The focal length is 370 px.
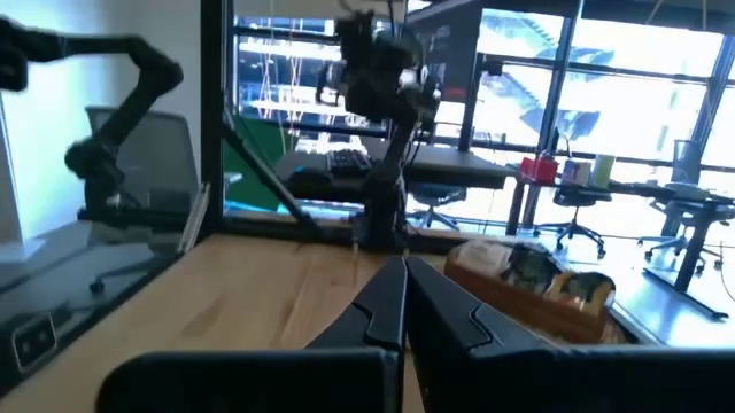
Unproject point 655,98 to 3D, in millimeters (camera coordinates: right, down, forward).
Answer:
(2636, -1035, 3458)

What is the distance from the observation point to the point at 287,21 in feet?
10.62

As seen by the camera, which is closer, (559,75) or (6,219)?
(6,219)

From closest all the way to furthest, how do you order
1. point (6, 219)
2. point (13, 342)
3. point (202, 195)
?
point (13, 342) → point (202, 195) → point (6, 219)

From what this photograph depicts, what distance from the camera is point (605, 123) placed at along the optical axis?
3.50 m

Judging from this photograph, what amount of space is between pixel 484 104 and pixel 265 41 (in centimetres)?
205.3

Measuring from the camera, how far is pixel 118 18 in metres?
2.65

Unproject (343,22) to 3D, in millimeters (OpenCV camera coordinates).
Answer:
(-43, -266, 530)

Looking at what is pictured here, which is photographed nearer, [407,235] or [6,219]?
[407,235]

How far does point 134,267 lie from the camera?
1.991ft

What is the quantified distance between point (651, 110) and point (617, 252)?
138.5 centimetres

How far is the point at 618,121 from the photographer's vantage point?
349.7cm

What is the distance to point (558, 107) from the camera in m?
3.49

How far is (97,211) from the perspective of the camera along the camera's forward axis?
2.566 ft

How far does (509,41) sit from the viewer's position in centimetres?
335.9

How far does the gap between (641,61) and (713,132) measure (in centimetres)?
101.6

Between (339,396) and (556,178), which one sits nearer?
(339,396)

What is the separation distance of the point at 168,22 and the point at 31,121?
1119 millimetres

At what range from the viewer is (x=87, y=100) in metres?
2.69

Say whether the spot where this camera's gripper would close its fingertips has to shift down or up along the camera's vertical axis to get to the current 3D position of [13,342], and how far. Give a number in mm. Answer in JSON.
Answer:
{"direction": "down", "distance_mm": 109}

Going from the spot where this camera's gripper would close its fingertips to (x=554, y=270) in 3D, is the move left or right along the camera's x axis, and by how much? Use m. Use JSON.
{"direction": "right", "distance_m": 0.273}

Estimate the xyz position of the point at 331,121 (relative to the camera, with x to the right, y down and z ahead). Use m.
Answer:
(-0.388, -0.801, 3.418)

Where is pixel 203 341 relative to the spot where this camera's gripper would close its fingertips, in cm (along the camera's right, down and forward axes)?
(-21.8, 14.4, 34.3)

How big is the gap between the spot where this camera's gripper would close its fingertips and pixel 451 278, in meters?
0.57

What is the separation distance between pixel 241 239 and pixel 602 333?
25.81 inches

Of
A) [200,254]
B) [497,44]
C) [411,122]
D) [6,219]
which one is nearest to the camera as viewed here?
[411,122]

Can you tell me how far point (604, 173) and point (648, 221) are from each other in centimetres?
195.6
